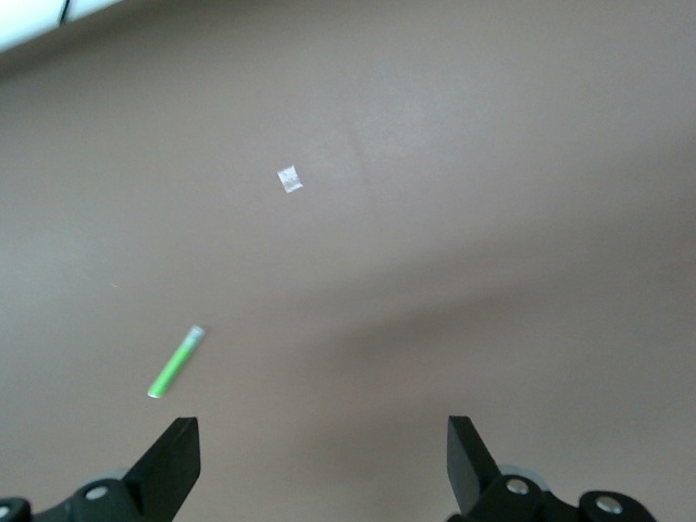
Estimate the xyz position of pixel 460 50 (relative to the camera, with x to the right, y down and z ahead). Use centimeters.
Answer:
(13.2, -26.0, 50.6)

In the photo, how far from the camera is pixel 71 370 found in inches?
25.12

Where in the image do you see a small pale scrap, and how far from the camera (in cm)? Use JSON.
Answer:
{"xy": [289, 179], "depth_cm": 55.5}

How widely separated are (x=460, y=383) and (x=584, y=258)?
0.23m

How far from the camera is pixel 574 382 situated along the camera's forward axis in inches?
21.94

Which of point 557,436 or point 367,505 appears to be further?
point 367,505

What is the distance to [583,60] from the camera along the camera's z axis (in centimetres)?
49.3

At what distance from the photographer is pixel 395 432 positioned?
1.958 feet

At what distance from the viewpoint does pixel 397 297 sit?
564mm

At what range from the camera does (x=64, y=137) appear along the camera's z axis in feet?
1.90

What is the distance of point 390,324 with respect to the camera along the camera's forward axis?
571 mm

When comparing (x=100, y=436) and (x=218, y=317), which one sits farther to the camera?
(x=100, y=436)

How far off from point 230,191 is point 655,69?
53.9 centimetres

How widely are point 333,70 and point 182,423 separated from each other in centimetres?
48.8

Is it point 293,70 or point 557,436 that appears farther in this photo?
point 557,436

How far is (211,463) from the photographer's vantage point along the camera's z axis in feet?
2.09

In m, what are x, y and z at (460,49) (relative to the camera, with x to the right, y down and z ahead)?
(0.132, -0.261, 0.506)

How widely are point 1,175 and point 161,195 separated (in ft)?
0.79
